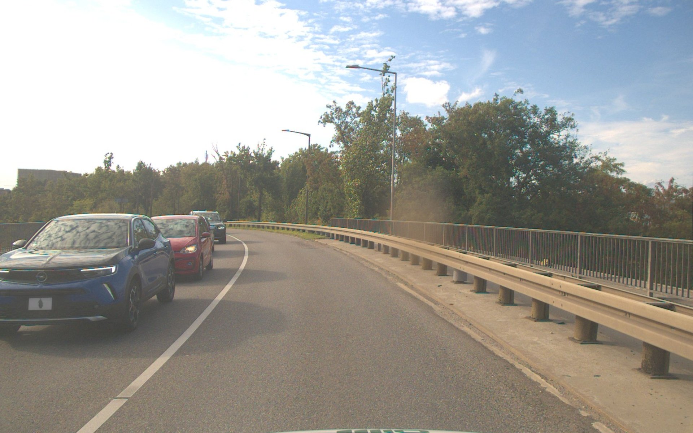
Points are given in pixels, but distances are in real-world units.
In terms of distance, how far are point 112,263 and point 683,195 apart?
3912 cm

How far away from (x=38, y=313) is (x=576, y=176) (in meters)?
29.3

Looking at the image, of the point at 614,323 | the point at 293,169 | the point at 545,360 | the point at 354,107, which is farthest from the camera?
the point at 293,169

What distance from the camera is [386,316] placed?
858 cm

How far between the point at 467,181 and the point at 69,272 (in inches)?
1080

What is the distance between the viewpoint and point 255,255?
20.5 meters

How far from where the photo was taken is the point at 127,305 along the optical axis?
7.31 m

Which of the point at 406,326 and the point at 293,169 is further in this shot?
the point at 293,169

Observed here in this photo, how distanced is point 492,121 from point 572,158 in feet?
16.5

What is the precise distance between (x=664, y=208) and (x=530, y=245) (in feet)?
91.4

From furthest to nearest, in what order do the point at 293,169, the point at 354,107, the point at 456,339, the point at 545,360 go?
the point at 293,169 > the point at 354,107 > the point at 456,339 > the point at 545,360

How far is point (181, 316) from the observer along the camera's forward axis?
8706mm

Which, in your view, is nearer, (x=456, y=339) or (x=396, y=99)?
(x=456, y=339)

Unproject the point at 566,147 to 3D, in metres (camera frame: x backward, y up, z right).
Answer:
(-30.11, 3.24, 11.06)

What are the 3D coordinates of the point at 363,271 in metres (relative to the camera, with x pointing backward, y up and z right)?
(-14.66, -1.40, 0.29)

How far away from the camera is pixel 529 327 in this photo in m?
7.24

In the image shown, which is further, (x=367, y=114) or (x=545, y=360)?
(x=367, y=114)

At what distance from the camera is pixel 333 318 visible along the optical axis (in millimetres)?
8439

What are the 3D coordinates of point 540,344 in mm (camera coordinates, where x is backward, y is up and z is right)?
(-6366, -1365, 2059)

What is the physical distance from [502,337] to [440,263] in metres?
6.12

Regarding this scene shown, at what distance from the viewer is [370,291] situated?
442 inches

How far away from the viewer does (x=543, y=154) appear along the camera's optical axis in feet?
103

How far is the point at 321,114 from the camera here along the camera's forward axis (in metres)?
44.1
